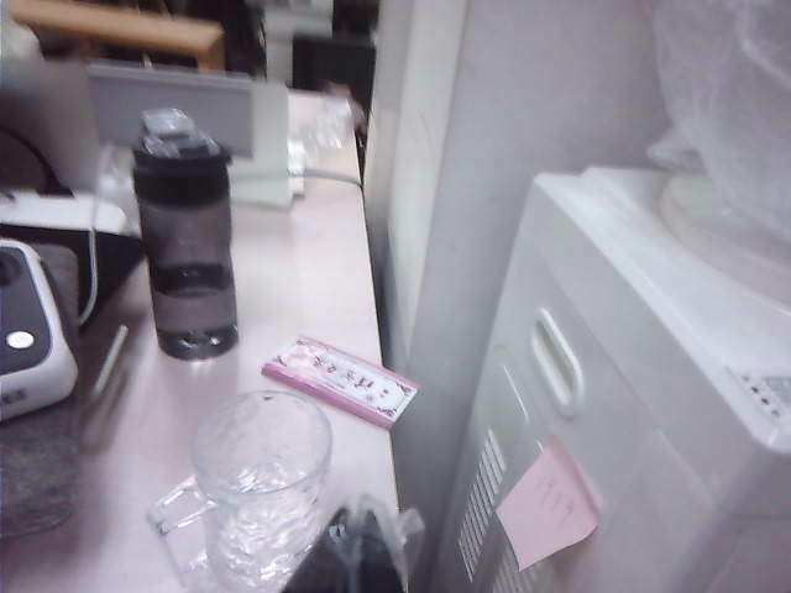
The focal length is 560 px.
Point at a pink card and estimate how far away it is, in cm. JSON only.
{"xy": [340, 377], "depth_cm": 50.4}
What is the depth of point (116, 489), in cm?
39.5
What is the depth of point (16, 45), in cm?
63.9
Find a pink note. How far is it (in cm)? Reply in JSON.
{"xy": [550, 500], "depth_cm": 37.9}
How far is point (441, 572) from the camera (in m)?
0.705
